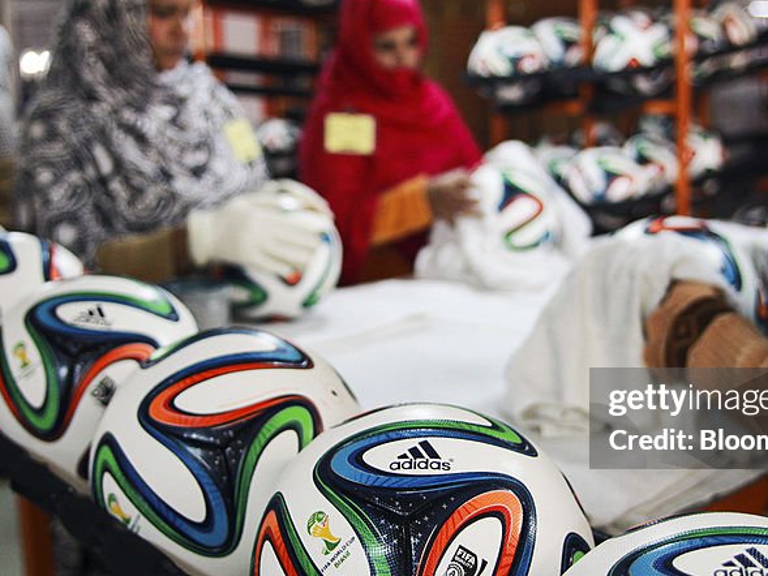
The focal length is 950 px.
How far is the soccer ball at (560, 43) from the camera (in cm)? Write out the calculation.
Opposite edges: (529, 28), (581, 28)
Physical span ~ 24.6 cm
Span in pixels = 581 - 529 = 52 px
Depth = focal length * physical span / span in pixels = 950 * 24.6 / 52 = 449.4 cm
